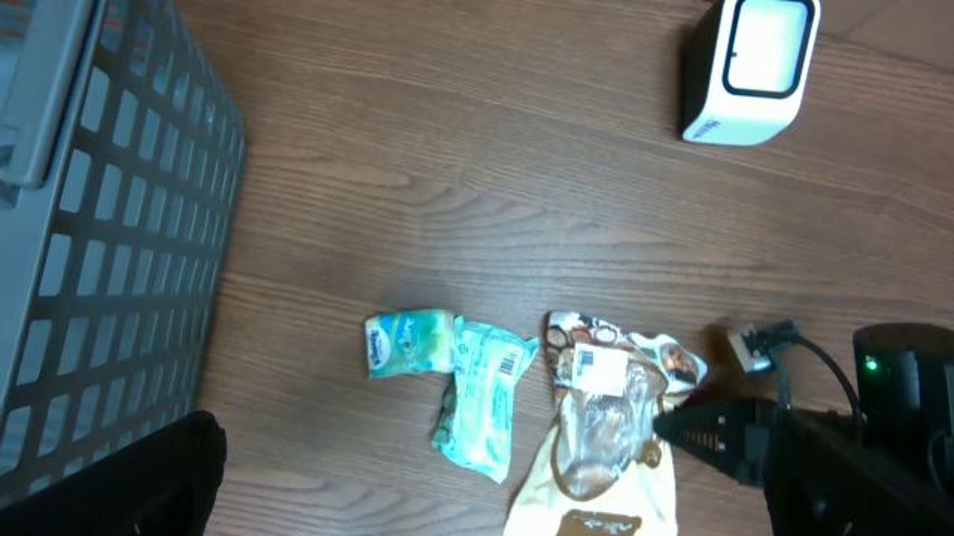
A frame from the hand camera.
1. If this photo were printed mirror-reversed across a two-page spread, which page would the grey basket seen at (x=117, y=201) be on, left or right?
Right.
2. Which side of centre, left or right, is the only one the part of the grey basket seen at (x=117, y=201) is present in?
Left.
